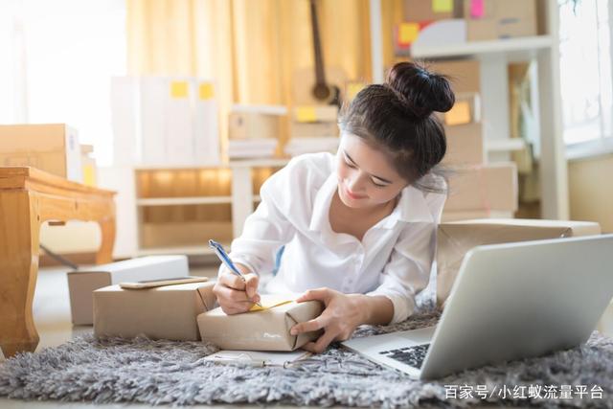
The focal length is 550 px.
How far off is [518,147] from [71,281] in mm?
1777

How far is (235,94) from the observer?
3064 millimetres

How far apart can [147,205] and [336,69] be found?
1261 millimetres

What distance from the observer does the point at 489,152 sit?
7.93ft

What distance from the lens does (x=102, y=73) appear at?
3.15 metres

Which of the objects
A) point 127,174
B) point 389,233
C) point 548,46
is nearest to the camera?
point 389,233

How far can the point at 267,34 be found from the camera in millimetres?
3035

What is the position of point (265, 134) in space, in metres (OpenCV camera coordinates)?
(-0.21, -0.35, 2.78)

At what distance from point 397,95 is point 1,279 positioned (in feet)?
2.73

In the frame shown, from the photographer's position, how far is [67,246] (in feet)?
10.1

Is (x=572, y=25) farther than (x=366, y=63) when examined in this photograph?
No

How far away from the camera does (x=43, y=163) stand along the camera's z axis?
1456mm

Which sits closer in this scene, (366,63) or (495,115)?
(495,115)

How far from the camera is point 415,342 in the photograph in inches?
35.5

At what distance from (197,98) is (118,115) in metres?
0.40

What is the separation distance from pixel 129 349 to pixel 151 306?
0.32 ft

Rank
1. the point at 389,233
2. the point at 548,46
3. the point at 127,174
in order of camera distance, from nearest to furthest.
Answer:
the point at 389,233 < the point at 548,46 < the point at 127,174

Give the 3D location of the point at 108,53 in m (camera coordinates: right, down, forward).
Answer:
(-1.13, -0.86, 3.14)

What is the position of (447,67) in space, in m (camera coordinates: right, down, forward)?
(0.57, -0.56, 2.24)

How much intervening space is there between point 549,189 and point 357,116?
158 centimetres

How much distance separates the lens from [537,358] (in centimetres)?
81

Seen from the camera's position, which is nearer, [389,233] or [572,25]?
[389,233]

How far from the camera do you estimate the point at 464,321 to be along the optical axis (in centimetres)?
67
